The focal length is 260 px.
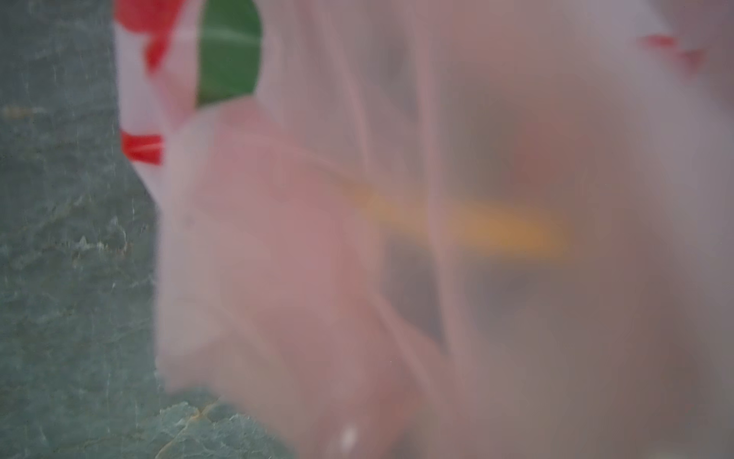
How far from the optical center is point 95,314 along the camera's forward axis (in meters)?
0.19

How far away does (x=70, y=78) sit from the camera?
0.724ft

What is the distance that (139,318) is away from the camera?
0.624 feet

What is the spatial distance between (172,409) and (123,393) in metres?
0.04

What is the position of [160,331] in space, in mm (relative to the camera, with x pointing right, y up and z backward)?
(-152, -77, -190)

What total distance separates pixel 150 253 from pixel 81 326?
0.208 ft

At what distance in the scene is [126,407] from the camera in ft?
0.59

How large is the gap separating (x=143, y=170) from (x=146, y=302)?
0.325 feet

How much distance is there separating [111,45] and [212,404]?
29.9 cm

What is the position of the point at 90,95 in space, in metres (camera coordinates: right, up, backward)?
(-0.236, 0.099, -0.219)

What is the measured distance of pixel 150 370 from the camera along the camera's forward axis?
0.606 ft

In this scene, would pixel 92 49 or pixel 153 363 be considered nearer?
pixel 153 363

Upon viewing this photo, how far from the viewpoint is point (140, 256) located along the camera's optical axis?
198mm

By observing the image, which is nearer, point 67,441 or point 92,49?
point 67,441

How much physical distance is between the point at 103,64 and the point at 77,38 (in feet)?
0.12

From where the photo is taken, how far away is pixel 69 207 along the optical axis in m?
0.20

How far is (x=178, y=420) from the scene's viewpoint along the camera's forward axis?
180 millimetres

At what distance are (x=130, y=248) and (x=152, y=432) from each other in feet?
0.41

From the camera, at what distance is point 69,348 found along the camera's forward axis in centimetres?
18.3

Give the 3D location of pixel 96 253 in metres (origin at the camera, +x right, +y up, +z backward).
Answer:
(-0.207, -0.024, -0.196)
